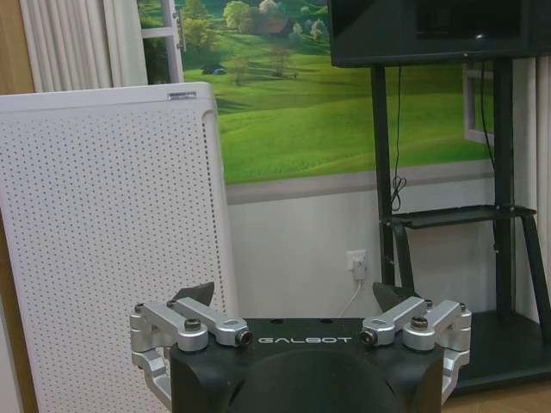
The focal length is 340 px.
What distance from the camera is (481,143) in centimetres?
147.7

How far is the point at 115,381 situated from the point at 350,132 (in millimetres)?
1205

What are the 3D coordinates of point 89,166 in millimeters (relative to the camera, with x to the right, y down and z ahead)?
(-475, -114, 844)

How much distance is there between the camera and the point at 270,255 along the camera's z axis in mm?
1458

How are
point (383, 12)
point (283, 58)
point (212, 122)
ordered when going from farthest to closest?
point (283, 58) > point (383, 12) > point (212, 122)

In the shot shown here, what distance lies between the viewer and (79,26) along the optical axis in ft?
3.719

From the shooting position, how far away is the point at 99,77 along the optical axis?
1.158 m

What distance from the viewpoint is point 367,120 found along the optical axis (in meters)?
1.422

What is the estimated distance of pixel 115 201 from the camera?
2.824 feet

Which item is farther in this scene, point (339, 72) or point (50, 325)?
point (339, 72)

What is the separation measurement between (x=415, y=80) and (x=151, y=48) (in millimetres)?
1078

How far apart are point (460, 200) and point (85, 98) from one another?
1.471 metres

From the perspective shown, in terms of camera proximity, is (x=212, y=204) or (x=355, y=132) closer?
(x=212, y=204)

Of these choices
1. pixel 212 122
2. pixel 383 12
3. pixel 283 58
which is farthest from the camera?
pixel 283 58

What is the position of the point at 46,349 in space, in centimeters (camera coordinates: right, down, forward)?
(-61.8, 36.8, 89.2)

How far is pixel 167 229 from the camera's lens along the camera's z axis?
88.2 cm

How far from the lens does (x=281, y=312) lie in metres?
1.492

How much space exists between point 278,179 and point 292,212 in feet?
0.494

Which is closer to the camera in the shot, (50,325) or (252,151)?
(50,325)

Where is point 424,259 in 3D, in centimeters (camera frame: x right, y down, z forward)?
(65.7, 21.5, 152.1)

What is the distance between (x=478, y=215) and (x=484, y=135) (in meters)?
0.454

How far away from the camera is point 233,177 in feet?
4.599

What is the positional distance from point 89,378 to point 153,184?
55.9cm
